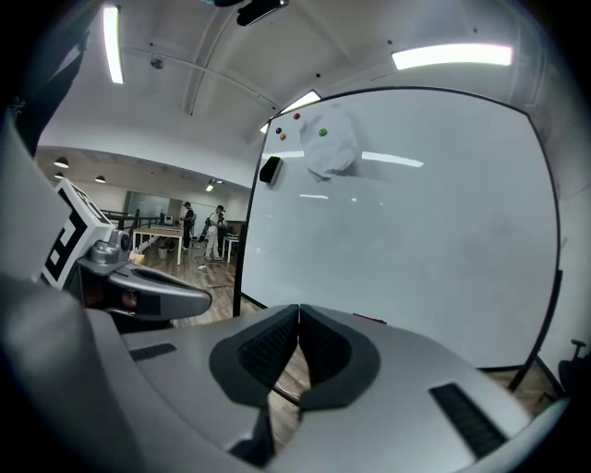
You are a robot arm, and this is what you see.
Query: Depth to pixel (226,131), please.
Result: Roughly 2.61 m from the viewpoint.
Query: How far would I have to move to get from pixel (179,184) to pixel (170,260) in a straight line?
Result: ~2.54 m
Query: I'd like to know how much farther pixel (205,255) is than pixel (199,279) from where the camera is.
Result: Pixel (205,255) is farther by 1.37 m.
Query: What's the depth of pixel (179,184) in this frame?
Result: Maybe 3.63 m.
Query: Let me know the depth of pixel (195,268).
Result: 2.86 m or so.
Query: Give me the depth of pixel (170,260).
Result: Approximately 2.87 m.
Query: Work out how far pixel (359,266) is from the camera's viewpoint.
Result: Around 0.36 m.
